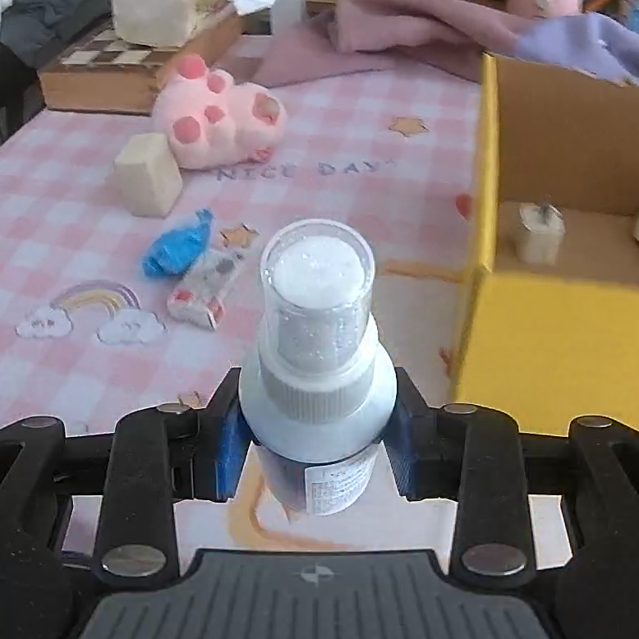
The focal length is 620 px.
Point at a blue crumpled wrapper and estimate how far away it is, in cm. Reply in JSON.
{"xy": [178, 249], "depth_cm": 39.6}
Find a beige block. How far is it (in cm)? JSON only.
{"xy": [149, 175], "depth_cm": 43.7}
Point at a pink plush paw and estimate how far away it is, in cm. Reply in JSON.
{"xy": [223, 117], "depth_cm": 46.6}
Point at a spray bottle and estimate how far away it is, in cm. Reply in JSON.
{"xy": [318, 347], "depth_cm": 8.8}
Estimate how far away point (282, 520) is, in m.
0.276
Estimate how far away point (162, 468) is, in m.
0.076
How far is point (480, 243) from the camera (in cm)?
24.7
